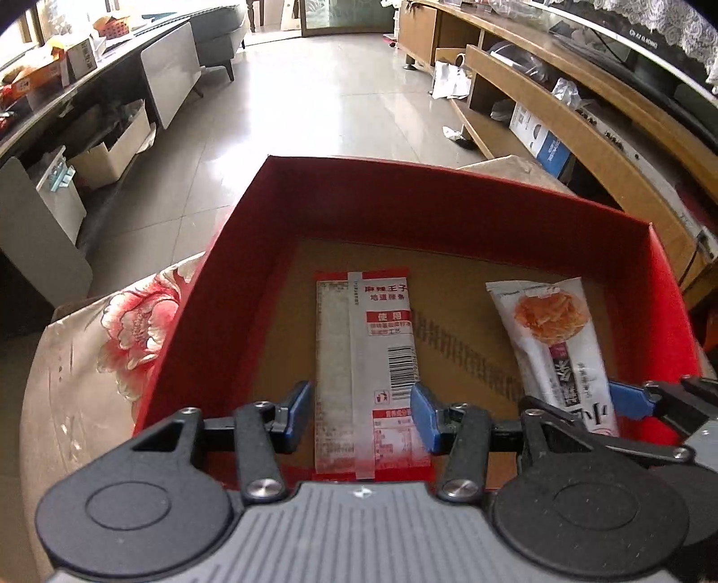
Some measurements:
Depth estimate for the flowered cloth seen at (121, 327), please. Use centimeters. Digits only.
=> 21
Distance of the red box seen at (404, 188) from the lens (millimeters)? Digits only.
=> 200
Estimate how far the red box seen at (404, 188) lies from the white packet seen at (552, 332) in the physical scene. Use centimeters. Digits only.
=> 13
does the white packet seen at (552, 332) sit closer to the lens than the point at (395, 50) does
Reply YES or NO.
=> YES.
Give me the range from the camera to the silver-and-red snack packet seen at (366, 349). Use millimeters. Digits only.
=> 189
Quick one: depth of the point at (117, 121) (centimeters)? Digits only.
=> 56
